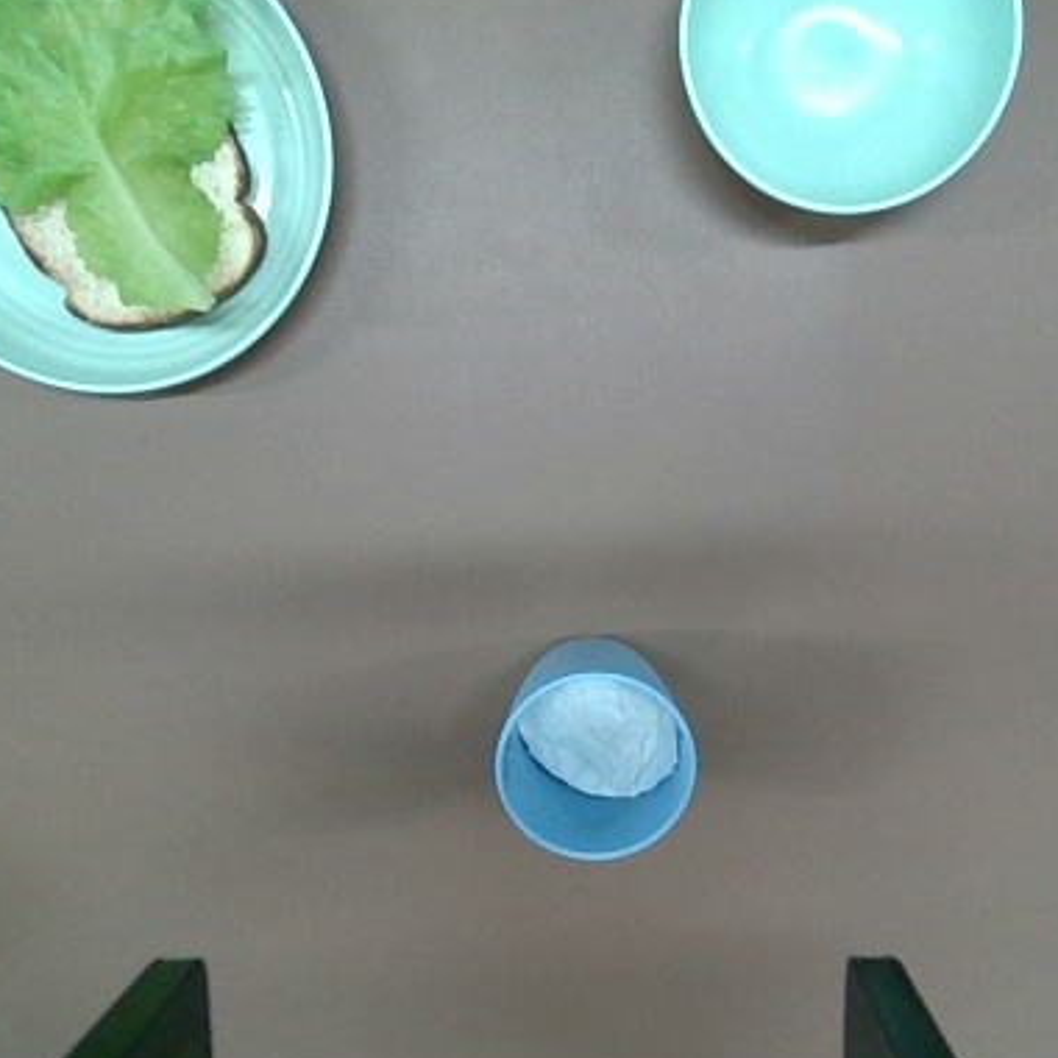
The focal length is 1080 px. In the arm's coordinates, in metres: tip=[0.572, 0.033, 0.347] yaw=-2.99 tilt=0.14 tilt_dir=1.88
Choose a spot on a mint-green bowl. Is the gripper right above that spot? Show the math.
Mint-green bowl: at (847, 43)
Where the gripper would land: (559, 538)
Gap right in the image ≈ 0.130 m
Gap up in the image ≈ 0.216 m
Image right, in the arm's axes = (cos(yaw), sin(yaw)) = (cos(-2.99), sin(-2.99)) = (-0.989, -0.151)
Image up, in the arm's axes = (-sin(yaw), cos(yaw)) = (0.151, -0.989)
Move = gap right × image right + gap up × image up = 0.130 × (-0.989, -0.151) + 0.216 × (0.151, -0.989) = (-0.096, -0.233) m
New position = tip + move = (0.572, 0.033) + (-0.096, -0.233) = (0.476, -0.200) m
Length of the move = √((-0.096)² + (-0.233)²) = 0.252 m
Lined up (within 0.02 m)? 0.252 ≥ 0.02, so no
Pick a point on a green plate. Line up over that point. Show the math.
Green plate: at (285, 229)
Where the gripper would land: (559, 538)
Gap right in the image ≈ -0.118 m
Gap up in the image ≈ 0.142 m
Image right, in the arm's axes = (cos(yaw), sin(yaw)) = (cos(-2.99), sin(-2.99)) = (-0.989, -0.151)
Image up, in the arm's axes = (-sin(yaw), cos(yaw)) = (0.151, -0.989)
Move = gap right × image right + gap up × image up = -0.118 × (-0.989, -0.151) + 0.142 × (0.151, -0.989) = (0.138, -0.123) m
New position = tip + move = (0.572, 0.033) + (0.138, -0.123) = (0.710, -0.090) m
Length of the move = √(0.138² + (-0.123)²) = 0.185 m
Lined up already (within 0.02 m)? 0.185 ≥ 0.02, so no
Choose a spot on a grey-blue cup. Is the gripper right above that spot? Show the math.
Grey-blue cup: at (597, 753)
Where the gripper would land: (559, 538)
Gap right in the image ≈ 0.015 m
Gap up in the image ≈ -0.088 m
Image right, in the arm's axes = (cos(yaw), sin(yaw)) = (cos(-2.99), sin(-2.99)) = (-0.989, -0.151)
Image up, in the arm's axes = (-sin(yaw), cos(yaw)) = (0.151, -0.989)
Move = gap right × image right + gap up × image up = 0.015 × (-0.989, -0.151) + (-0.088) × (0.151, -0.989) = (-0.028, 0.085) m
New position = tip + move = (0.572, 0.033) + (-0.028, 0.085) = (0.544, 0.118) m
Length of the move = √((-0.028)² + 0.085²) = 0.089 m
Lined up (within 0.02 m)? 0.089 ≥ 0.02, so no
